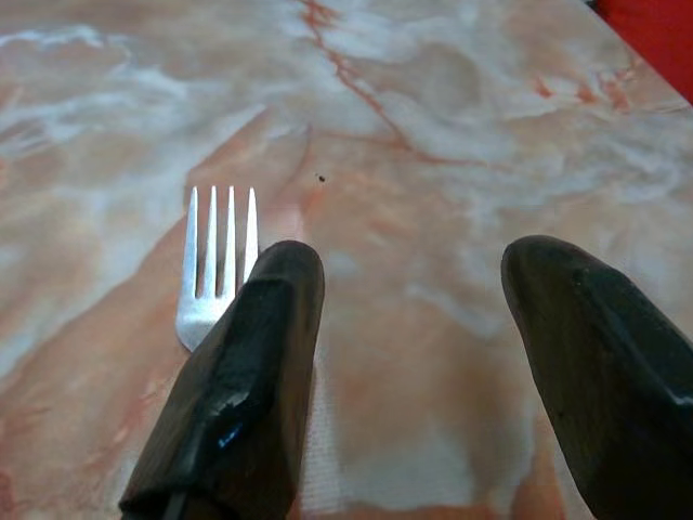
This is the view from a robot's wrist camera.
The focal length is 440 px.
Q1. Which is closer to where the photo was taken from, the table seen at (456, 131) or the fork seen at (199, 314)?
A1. the fork

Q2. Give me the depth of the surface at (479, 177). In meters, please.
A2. 0.187 meters

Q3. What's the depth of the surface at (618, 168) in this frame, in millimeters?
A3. 203 millimeters

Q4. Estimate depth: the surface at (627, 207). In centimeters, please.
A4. 18.7 centimeters

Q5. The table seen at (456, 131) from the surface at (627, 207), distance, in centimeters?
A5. 8.1 centimeters

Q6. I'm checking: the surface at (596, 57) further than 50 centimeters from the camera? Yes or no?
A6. no

